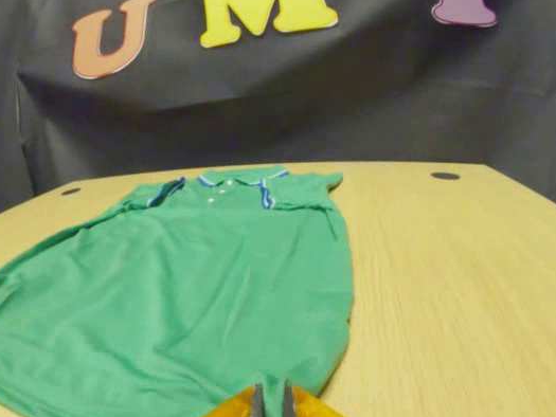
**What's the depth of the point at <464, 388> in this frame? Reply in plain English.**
From the viewpoint of this photo, the point at <464, 388> is 5.3 in away.

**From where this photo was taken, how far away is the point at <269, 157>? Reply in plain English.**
Measured from the camera, the point at <269, 157> is 32.8 in away.

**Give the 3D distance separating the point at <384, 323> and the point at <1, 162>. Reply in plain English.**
The point at <384, 323> and the point at <1, 162> are 49.2 in apart.

